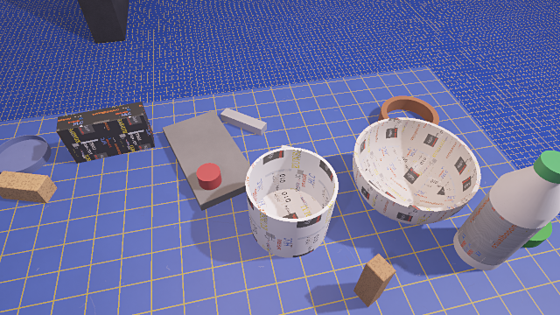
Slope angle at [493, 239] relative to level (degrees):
90
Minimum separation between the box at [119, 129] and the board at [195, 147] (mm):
17
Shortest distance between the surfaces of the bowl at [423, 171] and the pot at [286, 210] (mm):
33
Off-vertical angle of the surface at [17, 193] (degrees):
0
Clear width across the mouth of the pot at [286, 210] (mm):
100
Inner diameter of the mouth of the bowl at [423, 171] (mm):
145
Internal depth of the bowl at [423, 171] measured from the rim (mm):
79
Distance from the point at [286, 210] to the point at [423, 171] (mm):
207
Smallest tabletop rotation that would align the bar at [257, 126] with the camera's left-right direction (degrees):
27
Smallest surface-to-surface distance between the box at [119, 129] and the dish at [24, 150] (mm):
38
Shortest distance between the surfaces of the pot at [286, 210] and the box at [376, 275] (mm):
65
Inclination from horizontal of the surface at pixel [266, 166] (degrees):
89
